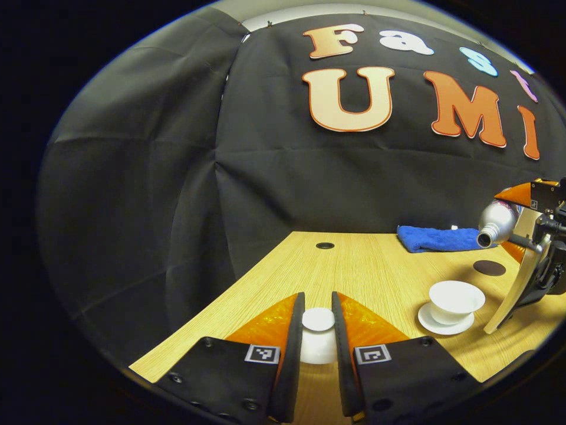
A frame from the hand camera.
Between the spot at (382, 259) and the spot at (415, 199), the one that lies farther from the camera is the spot at (415, 199).
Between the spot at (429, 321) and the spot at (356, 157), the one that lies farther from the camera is the spot at (356, 157).
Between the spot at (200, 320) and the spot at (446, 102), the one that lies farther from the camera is the spot at (446, 102).
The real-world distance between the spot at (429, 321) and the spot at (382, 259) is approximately 27.7 centimetres.
